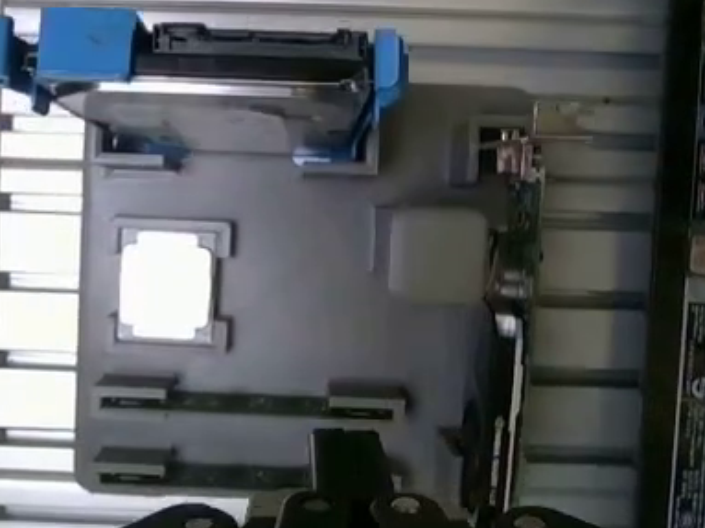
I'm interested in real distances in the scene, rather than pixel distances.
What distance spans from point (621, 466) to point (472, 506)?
110 millimetres

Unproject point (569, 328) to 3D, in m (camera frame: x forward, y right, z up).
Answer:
(0.373, 0.108, -0.032)

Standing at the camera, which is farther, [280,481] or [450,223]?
[280,481]

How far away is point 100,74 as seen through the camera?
0.631 feet

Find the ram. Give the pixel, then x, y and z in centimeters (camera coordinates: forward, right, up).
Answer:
[249, 396], at (35.5, -5.1, -6.5)

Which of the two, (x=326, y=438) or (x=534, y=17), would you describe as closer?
(x=326, y=438)

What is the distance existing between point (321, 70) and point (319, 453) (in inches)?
4.33

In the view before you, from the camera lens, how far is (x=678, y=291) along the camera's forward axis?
0.355 meters

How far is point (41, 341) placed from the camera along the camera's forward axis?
0.355 m

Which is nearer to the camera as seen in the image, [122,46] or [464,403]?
[122,46]

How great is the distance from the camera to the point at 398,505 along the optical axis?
112mm

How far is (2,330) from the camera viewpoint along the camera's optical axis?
353 mm

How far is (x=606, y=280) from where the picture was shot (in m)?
0.372

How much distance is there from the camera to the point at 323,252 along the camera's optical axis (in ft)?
1.156

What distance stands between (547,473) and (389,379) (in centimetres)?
9.6

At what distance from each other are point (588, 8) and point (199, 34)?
0.775 feet

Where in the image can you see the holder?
(291, 284)

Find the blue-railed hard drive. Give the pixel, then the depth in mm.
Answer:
(199, 63), 199 mm

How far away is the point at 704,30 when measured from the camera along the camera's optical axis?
0.341m

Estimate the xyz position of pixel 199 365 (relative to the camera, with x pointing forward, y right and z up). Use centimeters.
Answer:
(35.1, -7.5, -4.9)
